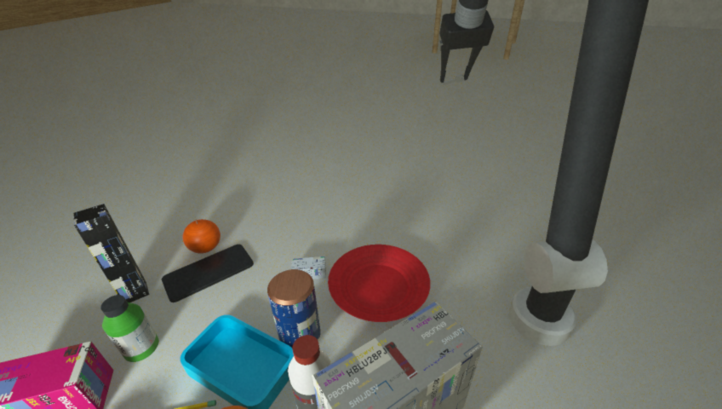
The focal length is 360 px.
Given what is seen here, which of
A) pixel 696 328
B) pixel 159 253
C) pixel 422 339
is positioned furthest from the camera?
pixel 159 253

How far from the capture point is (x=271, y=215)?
2.774 feet

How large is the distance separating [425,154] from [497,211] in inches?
12.16

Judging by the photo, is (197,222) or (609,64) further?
(197,222)

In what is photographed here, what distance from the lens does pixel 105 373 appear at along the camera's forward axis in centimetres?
51.8

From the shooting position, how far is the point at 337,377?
1.070ft

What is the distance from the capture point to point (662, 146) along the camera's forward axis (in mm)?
1081

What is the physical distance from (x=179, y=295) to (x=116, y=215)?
357 millimetres

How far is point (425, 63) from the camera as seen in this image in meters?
1.852

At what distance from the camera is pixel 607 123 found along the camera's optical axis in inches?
16.30

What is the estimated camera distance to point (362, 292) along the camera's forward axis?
0.649 meters

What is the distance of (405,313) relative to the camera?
59.3 centimetres

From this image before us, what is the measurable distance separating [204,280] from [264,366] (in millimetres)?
222

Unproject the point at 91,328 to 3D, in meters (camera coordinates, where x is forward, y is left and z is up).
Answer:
(0.603, 0.449, -0.206)

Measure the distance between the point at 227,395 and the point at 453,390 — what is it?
1.001ft

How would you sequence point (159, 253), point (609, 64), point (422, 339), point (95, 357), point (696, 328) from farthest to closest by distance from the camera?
point (159, 253) > point (696, 328) > point (95, 357) > point (609, 64) > point (422, 339)

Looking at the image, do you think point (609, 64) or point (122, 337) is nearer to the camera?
point (609, 64)

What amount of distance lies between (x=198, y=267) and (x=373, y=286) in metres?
0.340

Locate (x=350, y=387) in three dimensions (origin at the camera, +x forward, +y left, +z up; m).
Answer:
(0.318, 0.009, -0.161)

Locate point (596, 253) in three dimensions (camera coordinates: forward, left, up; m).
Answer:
(0.493, -0.321, -0.067)

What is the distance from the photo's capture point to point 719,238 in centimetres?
75.4

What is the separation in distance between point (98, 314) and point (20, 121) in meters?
1.171
